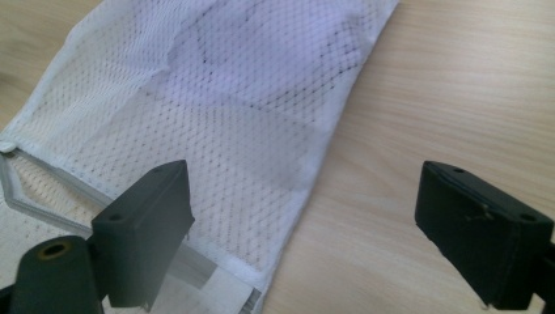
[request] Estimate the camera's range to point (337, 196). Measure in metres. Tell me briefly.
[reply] Point (337, 196) is at a depth of 0.180 metres.
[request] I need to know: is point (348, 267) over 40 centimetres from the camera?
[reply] no
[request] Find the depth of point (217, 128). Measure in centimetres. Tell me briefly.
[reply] In camera coordinates, point (217, 128) has a depth of 21.1 centimetres.
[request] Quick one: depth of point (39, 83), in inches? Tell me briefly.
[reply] Along the camera's viewing axis, point (39, 83) is 10.5 inches out.
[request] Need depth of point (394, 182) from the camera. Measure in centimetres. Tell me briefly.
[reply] In this image, the depth of point (394, 182) is roughly 17.8 centimetres.
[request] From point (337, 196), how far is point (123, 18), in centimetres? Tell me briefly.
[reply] Between point (337, 196) and point (123, 18), the distance is 25.5 centimetres.
